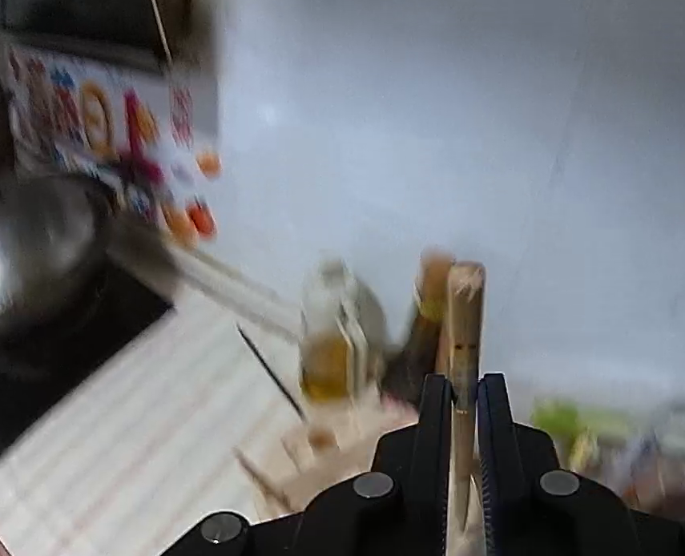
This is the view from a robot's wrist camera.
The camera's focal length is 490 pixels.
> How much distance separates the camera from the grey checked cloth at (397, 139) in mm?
Not in the image
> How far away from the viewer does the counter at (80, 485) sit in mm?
470
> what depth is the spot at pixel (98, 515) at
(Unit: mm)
446
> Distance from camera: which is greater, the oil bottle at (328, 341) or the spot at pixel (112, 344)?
spot at pixel (112, 344)
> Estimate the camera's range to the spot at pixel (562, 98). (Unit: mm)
336
